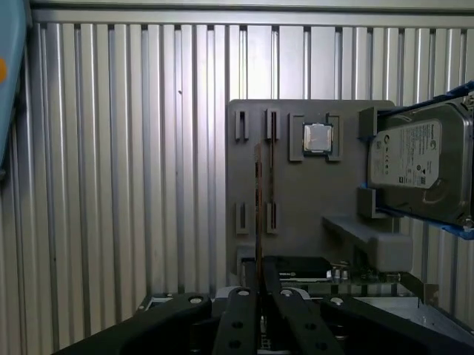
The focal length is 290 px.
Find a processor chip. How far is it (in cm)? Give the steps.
Pixel: (318, 133)
Opposite edges: (317, 123), (317, 154)
Size in pixels = 154 - 123 = 31 px
Actual size ≈ 3.5 cm
Distance = focal length * actual size / size in pixels = 290 * 3.5 / 31 = 32.7 cm
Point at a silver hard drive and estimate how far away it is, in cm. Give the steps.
Pixel: (420, 151)
Opposite edges: (419, 215), (420, 108)
Size in pixels = sqrt((420 - 419)^2 + (215 - 108)^2) = 107 px
Actual size ≈ 9.7 cm
Distance = focal length * actual size / size in pixels = 290 * 9.7 / 107 = 26.3 cm
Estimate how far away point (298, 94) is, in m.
0.358
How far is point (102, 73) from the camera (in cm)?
35.0
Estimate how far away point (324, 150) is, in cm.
34.5
